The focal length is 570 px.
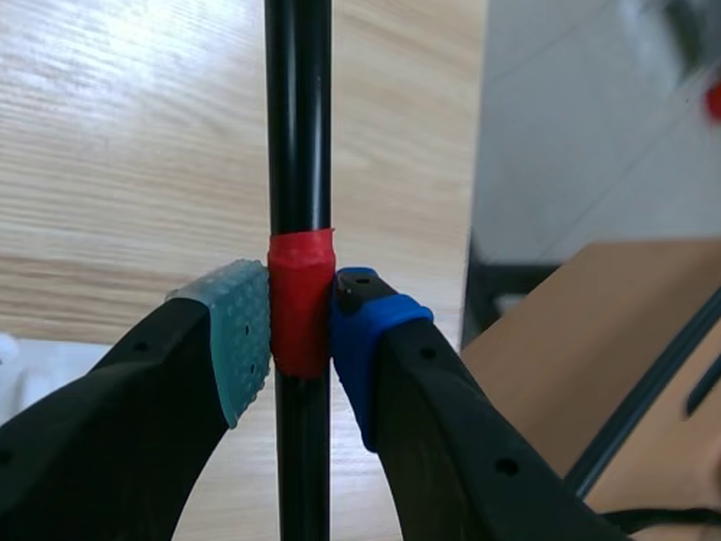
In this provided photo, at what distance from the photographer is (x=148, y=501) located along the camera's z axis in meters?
0.081

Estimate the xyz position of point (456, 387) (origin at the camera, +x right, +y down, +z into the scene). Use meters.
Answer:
(0.013, 0.016, 0.079)

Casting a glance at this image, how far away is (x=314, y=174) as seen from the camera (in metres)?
0.111

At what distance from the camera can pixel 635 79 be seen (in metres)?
1.837

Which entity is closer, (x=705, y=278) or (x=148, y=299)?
(x=148, y=299)

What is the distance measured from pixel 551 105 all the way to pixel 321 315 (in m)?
1.649

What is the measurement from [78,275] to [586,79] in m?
1.742

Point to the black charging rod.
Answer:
(298, 99)

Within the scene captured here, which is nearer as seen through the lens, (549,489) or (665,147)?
(549,489)

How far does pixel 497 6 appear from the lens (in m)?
1.482

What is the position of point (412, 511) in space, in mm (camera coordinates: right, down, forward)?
(8, 36, 84)

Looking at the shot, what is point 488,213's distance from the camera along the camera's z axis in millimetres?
1447

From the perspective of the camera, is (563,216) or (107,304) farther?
(563,216)

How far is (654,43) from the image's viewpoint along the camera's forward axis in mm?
1906

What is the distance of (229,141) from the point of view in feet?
1.003

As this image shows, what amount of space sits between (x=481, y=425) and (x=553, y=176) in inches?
64.37

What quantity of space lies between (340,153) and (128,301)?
150mm

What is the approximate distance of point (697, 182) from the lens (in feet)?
6.720
